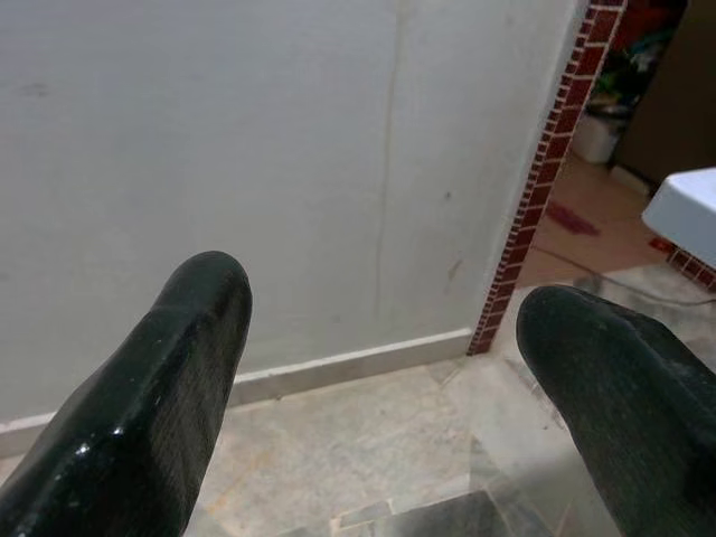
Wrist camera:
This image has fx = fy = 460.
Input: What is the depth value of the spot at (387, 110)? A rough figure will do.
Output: Approximately 70 cm
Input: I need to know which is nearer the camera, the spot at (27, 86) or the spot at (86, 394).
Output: The spot at (86, 394)
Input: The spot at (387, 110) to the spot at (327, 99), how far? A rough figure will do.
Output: Approximately 10 cm
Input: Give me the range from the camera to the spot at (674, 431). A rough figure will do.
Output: Approximately 6 cm
